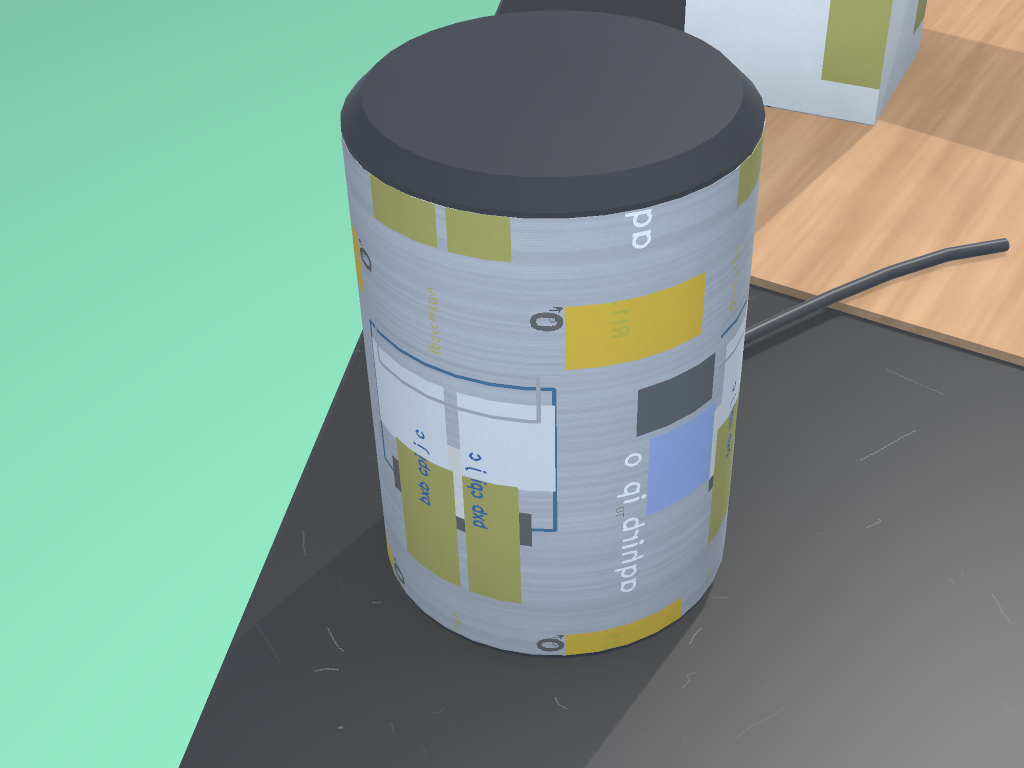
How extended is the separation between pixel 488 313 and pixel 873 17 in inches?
10.28

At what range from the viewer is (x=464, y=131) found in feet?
0.731

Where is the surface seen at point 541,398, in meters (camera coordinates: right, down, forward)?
(0.005, 0.002, 0.231)

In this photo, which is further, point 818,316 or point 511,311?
point 818,316

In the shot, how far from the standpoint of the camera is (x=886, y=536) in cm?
30.2

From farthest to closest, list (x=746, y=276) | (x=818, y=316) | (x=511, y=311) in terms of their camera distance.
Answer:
(x=818, y=316)
(x=746, y=276)
(x=511, y=311)

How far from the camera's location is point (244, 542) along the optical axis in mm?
1168

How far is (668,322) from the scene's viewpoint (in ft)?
0.747

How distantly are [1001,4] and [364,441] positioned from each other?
342 millimetres

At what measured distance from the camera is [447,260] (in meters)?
0.220

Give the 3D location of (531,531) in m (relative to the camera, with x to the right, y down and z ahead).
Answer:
(0.004, 0.027, 0.250)

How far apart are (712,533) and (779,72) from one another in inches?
9.08

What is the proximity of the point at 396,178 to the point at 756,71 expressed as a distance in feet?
0.889

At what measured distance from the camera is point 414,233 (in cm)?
22.1

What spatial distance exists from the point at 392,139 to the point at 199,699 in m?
0.886

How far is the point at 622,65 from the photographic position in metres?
0.242

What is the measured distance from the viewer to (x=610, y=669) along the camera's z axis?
0.274 meters

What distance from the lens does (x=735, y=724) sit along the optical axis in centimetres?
26.2

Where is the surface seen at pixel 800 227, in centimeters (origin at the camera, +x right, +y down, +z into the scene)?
(8.5, -4.6, 40.2)

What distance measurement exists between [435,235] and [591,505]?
6.0 cm

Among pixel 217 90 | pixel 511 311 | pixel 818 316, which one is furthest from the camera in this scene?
pixel 217 90

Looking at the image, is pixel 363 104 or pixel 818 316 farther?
pixel 818 316
